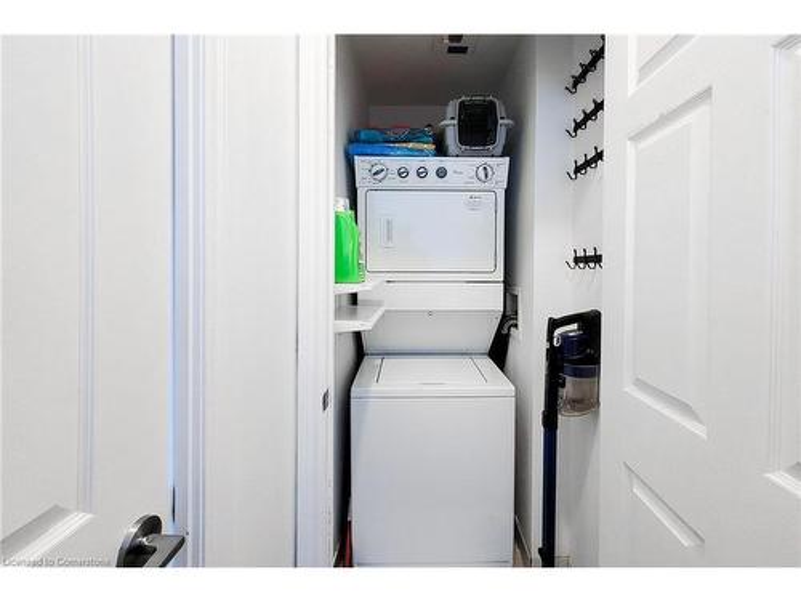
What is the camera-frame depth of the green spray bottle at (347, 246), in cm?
160.3
